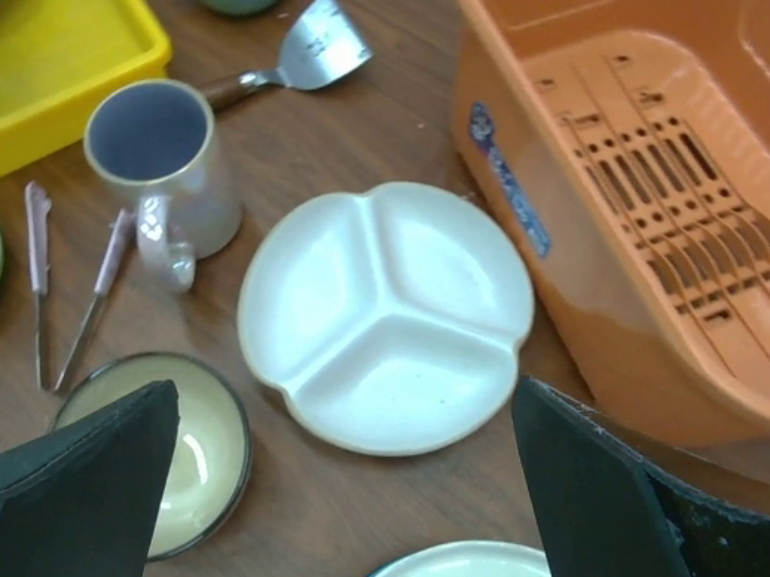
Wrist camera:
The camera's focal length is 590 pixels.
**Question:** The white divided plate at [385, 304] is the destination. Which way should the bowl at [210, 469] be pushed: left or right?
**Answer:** Right

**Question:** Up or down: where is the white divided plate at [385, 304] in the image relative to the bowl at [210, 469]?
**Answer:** Up

